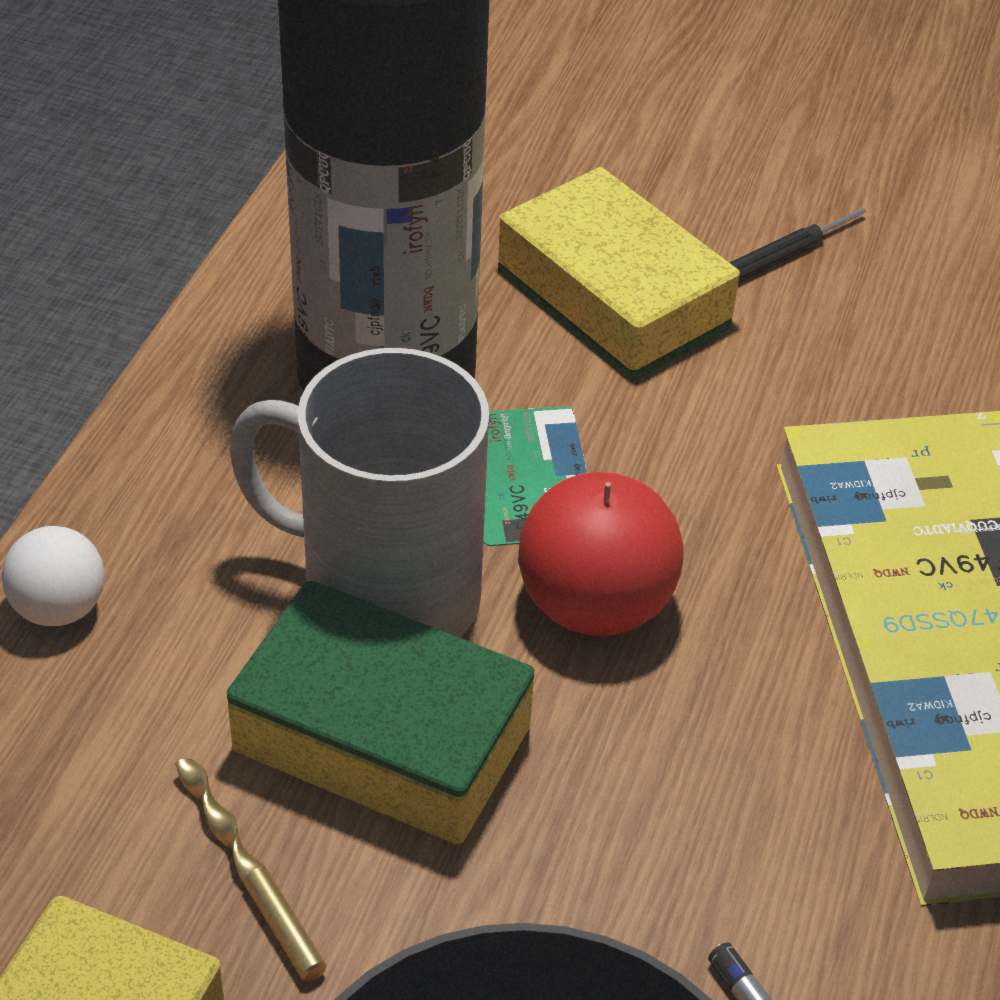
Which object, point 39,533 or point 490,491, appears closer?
point 39,533

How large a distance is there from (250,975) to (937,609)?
1.070ft

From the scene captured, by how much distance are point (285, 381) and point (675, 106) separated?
0.313 metres

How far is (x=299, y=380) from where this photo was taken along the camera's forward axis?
967mm

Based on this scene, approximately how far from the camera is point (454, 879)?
77.8 centimetres

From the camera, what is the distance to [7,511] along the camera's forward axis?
1854 mm

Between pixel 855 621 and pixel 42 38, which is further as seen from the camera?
pixel 42 38

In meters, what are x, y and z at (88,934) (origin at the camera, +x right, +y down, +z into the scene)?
(-0.148, 0.156, 0.716)

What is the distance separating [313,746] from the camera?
2.573 feet

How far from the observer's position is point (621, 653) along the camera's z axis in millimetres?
859

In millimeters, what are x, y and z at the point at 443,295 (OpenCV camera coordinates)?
(-26, -93, 901)

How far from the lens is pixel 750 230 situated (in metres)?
1.062

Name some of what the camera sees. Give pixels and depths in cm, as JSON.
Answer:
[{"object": "sponge", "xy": [617, 272], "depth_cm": 97.5}]

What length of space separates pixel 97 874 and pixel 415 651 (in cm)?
15.2

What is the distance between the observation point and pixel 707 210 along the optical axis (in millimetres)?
1073

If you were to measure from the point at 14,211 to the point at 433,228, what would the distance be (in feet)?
4.576

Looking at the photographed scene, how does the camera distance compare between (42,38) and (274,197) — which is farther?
(42,38)

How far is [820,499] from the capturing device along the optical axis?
2.923 ft
